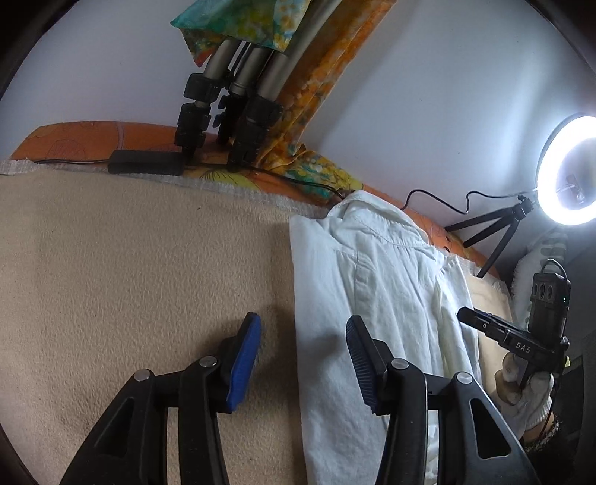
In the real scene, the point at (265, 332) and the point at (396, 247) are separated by 0.159 meters, point to point.
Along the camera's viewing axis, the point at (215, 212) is 0.147 meters out.
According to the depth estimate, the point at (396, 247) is 0.216 meters from the camera.
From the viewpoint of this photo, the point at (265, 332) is 0.122 meters away.
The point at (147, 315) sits 0.094 meters from the camera.
